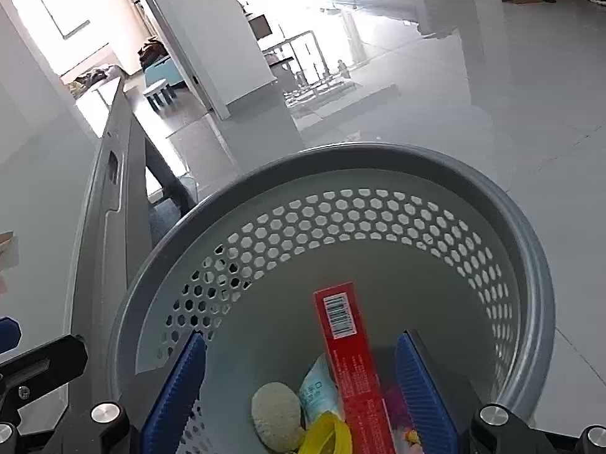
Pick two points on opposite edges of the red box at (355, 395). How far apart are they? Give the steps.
Actual size ≈ 3.4 cm
Opposite edges: (341, 399), (380, 388)
Apparent size = √((380 − 341)² + (399 − 388)²) = 41 px
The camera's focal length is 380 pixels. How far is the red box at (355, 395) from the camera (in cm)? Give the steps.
Depth = focal length × actual size ÷ apparent size = 380 × 3.4 ÷ 41 = 31.5 cm
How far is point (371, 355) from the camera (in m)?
0.315
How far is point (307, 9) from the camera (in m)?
3.968
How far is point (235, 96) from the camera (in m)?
2.327
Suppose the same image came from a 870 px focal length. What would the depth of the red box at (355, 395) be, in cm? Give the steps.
Depth = focal length × actual size ÷ apparent size = 870 × 3.4 ÷ 41 = 72.1 cm
